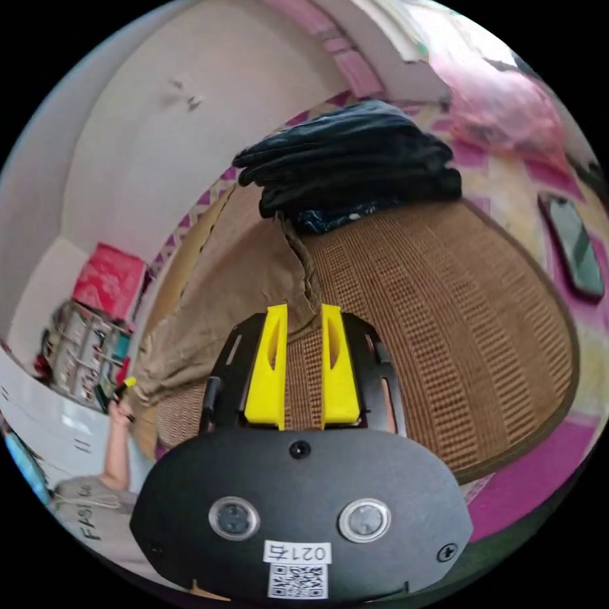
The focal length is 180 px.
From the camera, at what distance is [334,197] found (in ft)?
1.269

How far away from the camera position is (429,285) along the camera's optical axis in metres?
0.254

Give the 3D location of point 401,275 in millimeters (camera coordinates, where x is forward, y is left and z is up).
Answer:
(289, -166, 50)

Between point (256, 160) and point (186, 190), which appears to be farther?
point (186, 190)

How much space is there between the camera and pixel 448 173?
0.825ft

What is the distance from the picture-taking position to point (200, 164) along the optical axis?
164.5 centimetres

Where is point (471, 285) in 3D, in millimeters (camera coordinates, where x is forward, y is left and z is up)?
(211, -254, 30)

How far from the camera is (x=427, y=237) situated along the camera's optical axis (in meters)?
0.288

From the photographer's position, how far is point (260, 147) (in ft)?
1.167

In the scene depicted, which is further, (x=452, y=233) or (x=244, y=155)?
(x=244, y=155)

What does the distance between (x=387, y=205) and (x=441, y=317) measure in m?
0.285

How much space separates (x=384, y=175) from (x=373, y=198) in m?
0.062

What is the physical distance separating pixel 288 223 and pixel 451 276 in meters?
0.398

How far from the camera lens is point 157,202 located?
6.149 ft

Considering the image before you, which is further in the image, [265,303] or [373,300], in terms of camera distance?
[265,303]

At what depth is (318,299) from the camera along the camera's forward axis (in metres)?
0.354

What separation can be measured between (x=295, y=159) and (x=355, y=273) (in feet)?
0.954

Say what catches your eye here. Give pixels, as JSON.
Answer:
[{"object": "pant hem", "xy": [302, 276]}, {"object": "woven mat", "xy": [434, 315]}]
